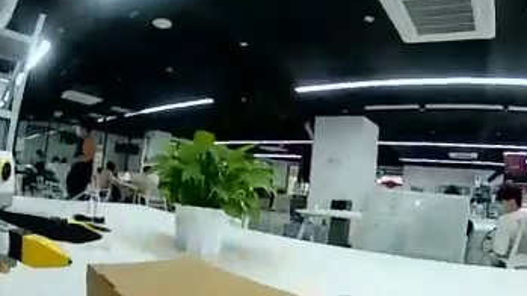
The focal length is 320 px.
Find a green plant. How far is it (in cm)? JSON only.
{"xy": [204, 174], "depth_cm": 82.3}
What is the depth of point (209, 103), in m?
5.49
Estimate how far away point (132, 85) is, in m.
4.95
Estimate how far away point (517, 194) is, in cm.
202.4
